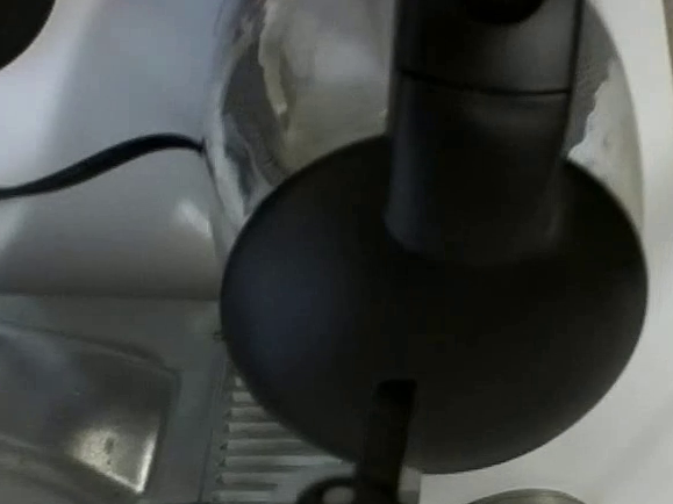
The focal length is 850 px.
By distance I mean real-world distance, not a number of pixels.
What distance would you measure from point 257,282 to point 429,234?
4.0 centimetres

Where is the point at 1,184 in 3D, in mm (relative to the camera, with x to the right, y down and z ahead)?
(-143, -29, 408)

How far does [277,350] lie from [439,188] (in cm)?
5.2

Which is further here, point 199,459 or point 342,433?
point 199,459

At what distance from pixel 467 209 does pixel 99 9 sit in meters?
0.237

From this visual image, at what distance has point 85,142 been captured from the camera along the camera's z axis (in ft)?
1.296

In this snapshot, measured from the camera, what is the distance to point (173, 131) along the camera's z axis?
1.276 feet

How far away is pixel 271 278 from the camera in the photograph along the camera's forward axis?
19.0cm

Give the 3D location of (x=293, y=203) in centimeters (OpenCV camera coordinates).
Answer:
(-0.9, -1.0, 18.6)

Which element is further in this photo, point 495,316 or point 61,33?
point 61,33

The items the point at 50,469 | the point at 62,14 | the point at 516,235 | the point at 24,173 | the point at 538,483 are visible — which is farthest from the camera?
the point at 538,483

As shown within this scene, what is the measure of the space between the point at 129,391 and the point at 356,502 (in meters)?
0.266

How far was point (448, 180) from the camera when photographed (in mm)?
172

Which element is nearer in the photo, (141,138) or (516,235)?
(516,235)

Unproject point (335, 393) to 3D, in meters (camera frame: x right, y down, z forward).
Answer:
(0.000, 0.032, 0.193)

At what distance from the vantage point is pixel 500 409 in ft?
0.625

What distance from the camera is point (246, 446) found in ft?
1.134

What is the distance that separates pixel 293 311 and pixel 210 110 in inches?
7.67

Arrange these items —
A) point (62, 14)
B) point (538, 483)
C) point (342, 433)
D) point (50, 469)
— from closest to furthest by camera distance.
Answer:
point (342, 433) → point (50, 469) → point (62, 14) → point (538, 483)

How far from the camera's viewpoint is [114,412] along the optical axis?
1.156 feet

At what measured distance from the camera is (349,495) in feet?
0.377

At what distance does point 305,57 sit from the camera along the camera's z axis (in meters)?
0.342

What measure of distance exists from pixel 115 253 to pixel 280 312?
251 millimetres
